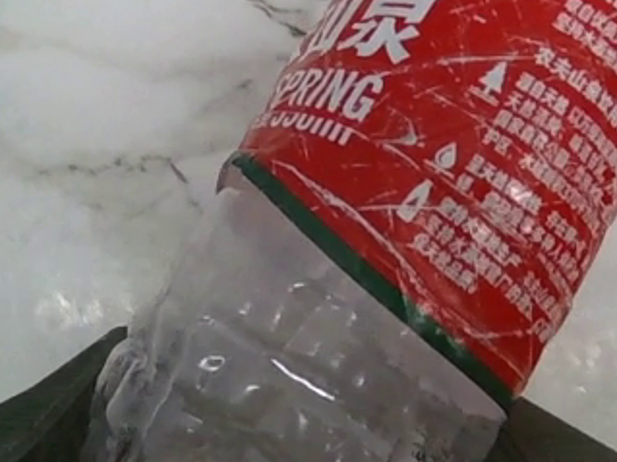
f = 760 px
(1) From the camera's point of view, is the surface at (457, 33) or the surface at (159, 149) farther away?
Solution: the surface at (159, 149)
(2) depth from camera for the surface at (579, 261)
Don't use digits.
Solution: four inches
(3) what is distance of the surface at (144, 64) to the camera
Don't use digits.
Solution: six inches
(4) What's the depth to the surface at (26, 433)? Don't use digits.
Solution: four inches
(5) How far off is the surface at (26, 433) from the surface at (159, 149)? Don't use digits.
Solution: three inches
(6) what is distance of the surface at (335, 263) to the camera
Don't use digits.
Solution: four inches
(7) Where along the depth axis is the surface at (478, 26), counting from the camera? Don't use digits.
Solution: four inches
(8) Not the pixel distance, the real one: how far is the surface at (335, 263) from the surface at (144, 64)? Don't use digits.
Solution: three inches
